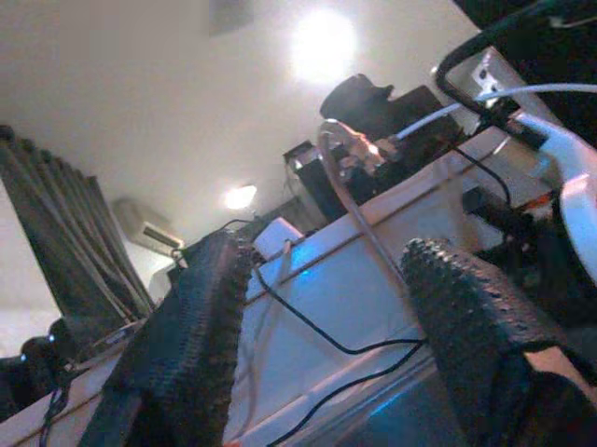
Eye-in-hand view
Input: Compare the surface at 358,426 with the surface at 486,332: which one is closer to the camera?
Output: the surface at 486,332
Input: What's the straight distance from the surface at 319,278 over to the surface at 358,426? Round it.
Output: 21 cm
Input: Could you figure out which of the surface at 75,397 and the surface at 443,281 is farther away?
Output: the surface at 75,397
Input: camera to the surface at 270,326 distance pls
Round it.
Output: 57 cm
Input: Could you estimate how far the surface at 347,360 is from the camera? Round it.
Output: 56 cm
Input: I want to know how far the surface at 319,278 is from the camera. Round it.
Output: 58 cm
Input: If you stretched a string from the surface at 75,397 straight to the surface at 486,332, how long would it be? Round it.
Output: 65 cm
